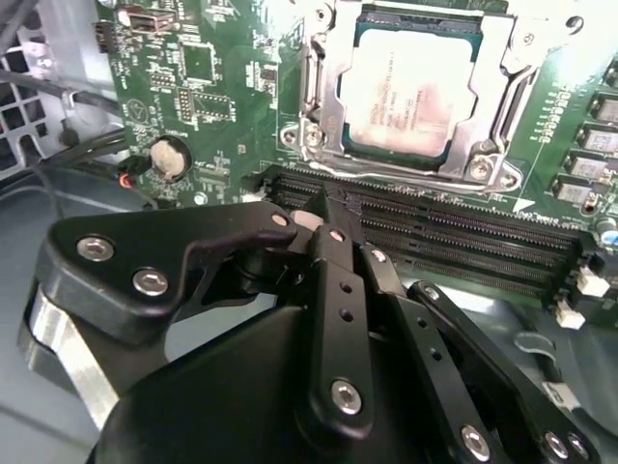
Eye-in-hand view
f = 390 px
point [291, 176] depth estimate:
184 millimeters
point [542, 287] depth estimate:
170 millimeters
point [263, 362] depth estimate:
70 millimeters
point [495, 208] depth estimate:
162 millimeters
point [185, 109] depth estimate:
186 millimeters
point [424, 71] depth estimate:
134 millimeters
